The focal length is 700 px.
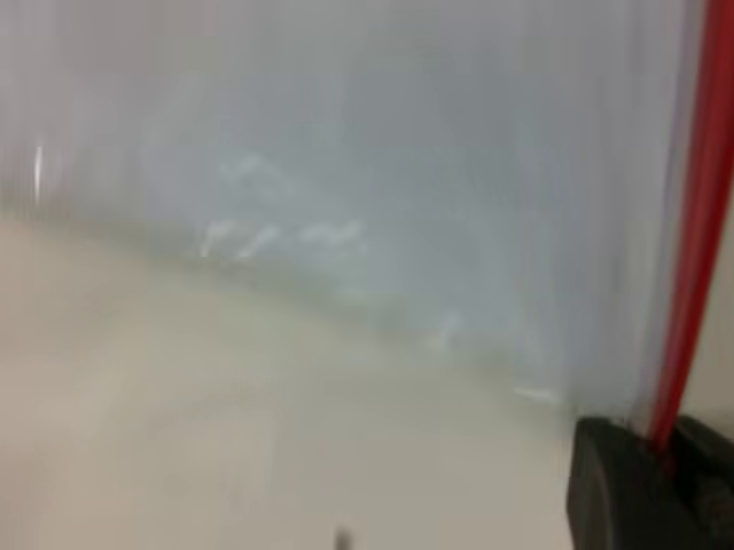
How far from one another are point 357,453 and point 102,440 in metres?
0.072

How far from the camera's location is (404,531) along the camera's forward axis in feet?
0.476

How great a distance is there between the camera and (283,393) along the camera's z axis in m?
0.166

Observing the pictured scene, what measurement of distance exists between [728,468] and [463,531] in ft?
0.178

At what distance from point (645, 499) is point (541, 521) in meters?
0.043

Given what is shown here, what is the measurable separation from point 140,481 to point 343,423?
0.177 feet

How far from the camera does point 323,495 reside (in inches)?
6.02

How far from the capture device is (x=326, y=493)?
153 millimetres

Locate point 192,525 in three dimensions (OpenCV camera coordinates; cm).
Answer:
(-3.9, 5.6, 16.2)

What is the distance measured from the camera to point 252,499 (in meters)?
0.158

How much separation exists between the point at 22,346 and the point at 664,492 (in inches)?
6.72

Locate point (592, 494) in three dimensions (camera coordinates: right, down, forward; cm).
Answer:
(3.9, 3.6, 11.8)

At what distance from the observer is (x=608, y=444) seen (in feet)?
0.382

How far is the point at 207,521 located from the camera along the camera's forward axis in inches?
6.33

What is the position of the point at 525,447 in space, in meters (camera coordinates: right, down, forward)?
(0.035, 0.035, 0.147)

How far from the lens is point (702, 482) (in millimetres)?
103

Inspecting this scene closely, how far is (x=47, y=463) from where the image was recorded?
7.29 inches

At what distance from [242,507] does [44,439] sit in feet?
0.214
